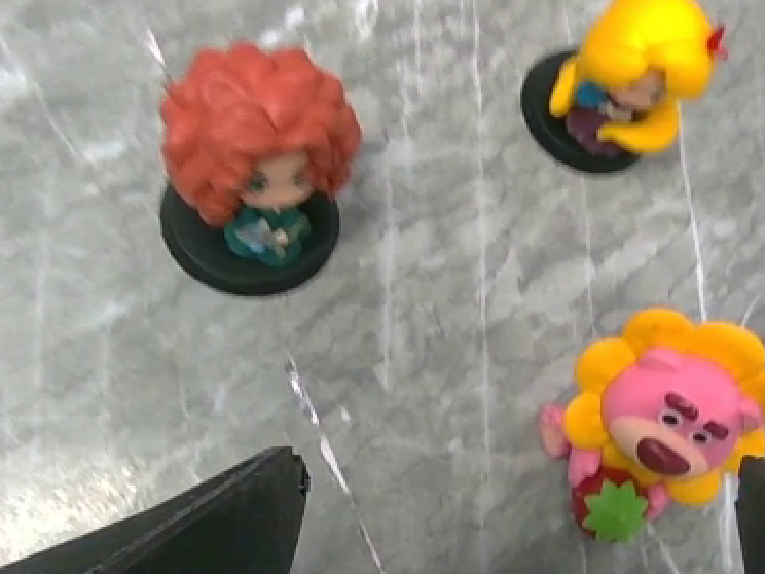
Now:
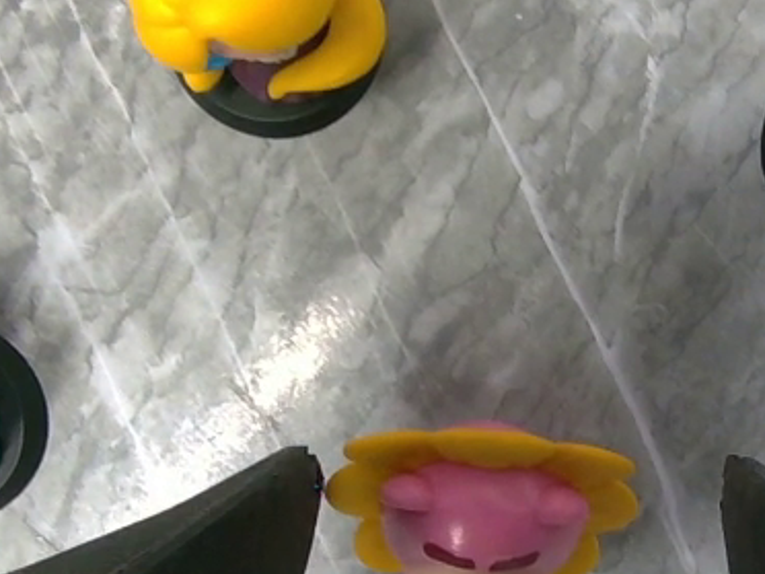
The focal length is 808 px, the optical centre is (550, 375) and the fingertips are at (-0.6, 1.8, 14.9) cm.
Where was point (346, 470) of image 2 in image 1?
[602, 346]
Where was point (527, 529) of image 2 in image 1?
[732, 410]
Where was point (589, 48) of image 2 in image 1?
[756, 213]
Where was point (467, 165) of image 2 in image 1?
[670, 240]
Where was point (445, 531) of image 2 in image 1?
[685, 387]
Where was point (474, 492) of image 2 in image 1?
[706, 373]
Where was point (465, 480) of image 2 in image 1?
[701, 365]
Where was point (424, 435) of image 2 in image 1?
[683, 329]
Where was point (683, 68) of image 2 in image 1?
out of view
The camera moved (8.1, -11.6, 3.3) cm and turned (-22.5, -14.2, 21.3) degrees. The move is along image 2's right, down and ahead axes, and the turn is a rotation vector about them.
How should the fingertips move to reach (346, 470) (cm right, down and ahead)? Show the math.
Same point in image 1: (602, 346)
Lens distortion: small
With the camera's turn undone = (602, 346) rotated by (22.5, 14.2, -21.3) degrees = (743, -60)
Parallax in y = -60 − 470 = -530 px
Pixels from centre = -60 − 375 = -435 px
Depth = (focal length × move down − pixels from centre × move ahead) / parallax = (808 × (-11.6) − (-435) × 3.3) / (-530) = (-9372.8 − (-1435.5)) / (-530) = -7937.3 / (-530) = 15.0 cm
Right of the camera = (x − centre x) × depth / focal length = (346 − 550) × 15.0 / 808 = -3.8 cm
Down from the camera = (y − centre y) × depth / focal length = (470 − 375) × 15.0 / 808 = 1.8 cm
From the fingertips = (right, down, depth) − fingertips = (-3.8, 1.8, 15.0) − (-0.6, 1.8, 14.9) = (-3.2, 0.0, 0.1) cm
Is that point where the fingertips would close? maybe
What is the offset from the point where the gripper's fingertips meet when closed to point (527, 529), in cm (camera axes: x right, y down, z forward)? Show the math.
Same point in image 1: (732, 410)
Lens distortion: small
With the camera's turn undone = (732, 410) rotated by (22.5, 14.2, -21.3) degrees = (918, -53)
Parallax in y = -53 − 529 = -582 px
Pixels from centre = -53 − 375 = -428 px
Depth = (focal length × move down − pixels from centre × move ahead) / parallax = (808 × (-11.6) − (-428) × 3.3) / (-582) = (-9372.8 − (-1412.4)) / (-582) = -7960.4 / (-582) = 13.7 cm
Right of the camera = (x − centre x) × depth / focal length = (527 − 550) × 13.7 / 808 = -0.4 cm
Down from the camera = (y − centre y) × depth / focal length = (529 − 375) × 13.7 / 808 = 2.6 cm
From the fingertips = (right, down, depth) − fingertips = (-0.4, 2.6, 13.7) − (-0.6, 1.8, 14.9) = (0.2, 0.8, -1.2) cm
Is that point where the fingertips would close? yes
